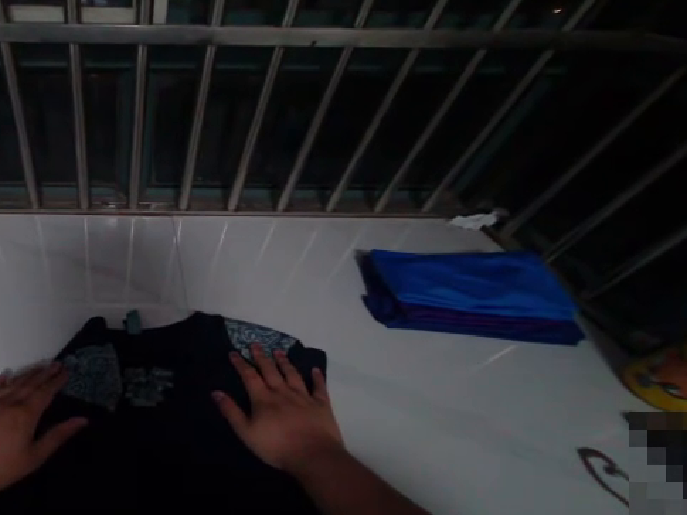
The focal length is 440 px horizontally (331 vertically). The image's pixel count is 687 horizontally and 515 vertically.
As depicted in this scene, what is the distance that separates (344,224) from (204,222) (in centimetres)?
30.4

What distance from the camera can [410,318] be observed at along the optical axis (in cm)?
76.5

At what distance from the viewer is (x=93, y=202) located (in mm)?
794

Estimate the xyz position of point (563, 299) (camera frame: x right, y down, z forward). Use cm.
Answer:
(28.9, 7.8, 87.2)

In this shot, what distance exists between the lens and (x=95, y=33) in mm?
500

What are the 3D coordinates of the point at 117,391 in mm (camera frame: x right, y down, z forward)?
(-254, 224, 498)

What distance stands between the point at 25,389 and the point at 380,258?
60.6 cm

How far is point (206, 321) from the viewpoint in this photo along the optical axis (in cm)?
62.6

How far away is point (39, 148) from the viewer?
0.75 meters

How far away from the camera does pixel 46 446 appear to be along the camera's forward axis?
1.244 feet

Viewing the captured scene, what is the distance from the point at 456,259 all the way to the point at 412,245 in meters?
0.23

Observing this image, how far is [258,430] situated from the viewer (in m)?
0.52

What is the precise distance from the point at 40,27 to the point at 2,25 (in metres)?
0.05

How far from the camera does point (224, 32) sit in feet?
1.92

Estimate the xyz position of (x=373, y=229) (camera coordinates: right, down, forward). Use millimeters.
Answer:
(60, -83, 1104)

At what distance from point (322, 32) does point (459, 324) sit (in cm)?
58.4

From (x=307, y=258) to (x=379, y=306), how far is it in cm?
36.6

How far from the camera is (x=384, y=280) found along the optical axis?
2.639 feet
